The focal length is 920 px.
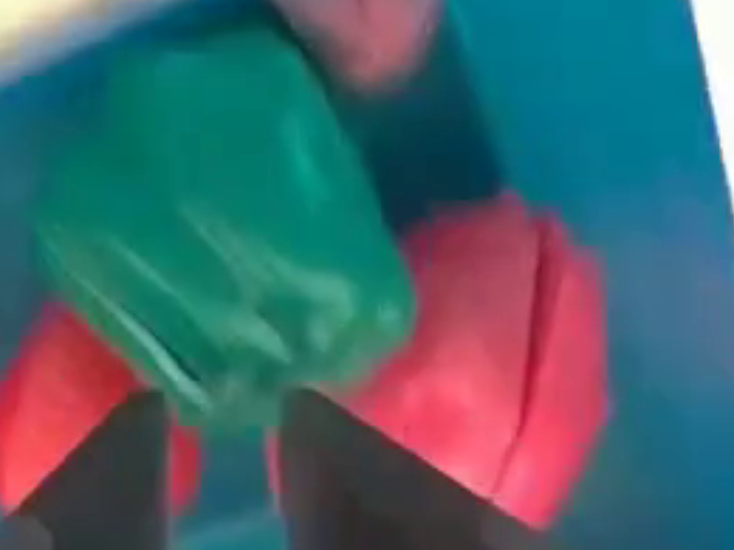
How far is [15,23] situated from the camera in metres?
0.141

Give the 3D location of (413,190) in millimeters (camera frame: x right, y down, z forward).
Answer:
(7, -14, 163)

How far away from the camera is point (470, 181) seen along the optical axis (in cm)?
16.3

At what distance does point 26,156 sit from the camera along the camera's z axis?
15.1 cm

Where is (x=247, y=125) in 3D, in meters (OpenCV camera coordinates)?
(-0.016, -0.020, 0.123)

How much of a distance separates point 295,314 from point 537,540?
0.054m

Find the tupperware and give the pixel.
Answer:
(608, 60)

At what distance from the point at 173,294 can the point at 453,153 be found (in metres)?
0.060

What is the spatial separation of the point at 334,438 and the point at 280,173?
0.140 ft

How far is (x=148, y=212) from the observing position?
12.0 centimetres

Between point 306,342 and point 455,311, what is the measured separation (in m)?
0.026

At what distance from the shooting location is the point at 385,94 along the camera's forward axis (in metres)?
0.151

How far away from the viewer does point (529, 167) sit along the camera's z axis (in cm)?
16.1

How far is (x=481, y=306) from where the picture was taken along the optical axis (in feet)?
0.462

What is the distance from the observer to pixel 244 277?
0.119 metres
